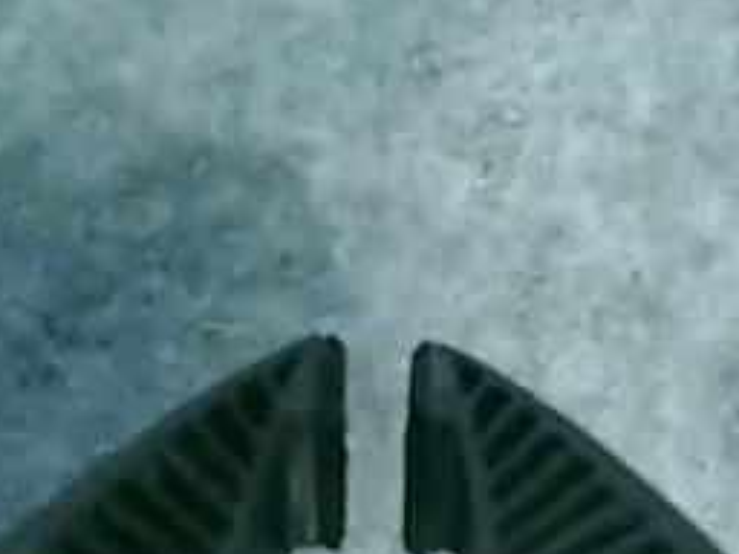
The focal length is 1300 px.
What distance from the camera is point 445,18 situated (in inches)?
5.59

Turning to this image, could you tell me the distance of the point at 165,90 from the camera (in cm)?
13.9

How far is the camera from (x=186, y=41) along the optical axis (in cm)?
13.9

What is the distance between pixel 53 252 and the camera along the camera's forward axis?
137 mm

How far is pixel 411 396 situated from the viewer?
12.5cm

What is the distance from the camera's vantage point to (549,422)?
112 millimetres

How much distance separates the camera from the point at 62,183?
0.138 meters

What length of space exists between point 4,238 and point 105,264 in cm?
1.1

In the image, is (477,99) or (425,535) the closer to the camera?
(425,535)

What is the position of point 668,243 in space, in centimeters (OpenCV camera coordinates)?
(3.3, -0.4, 14.3)

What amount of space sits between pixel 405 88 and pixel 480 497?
0.053 meters

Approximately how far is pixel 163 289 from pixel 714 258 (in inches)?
2.36

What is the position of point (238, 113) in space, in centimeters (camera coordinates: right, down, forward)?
(-1.4, -1.8, 13.9)

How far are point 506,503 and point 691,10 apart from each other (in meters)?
0.068

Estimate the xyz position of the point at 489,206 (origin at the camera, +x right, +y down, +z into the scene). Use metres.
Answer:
(0.013, -0.008, 0.141)

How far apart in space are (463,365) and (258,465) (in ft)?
0.077

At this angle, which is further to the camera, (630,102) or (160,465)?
(630,102)

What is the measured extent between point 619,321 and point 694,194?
0.055 ft

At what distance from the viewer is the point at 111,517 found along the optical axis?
0.334 ft

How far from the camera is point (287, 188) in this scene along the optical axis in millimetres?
139

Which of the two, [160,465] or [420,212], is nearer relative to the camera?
[160,465]
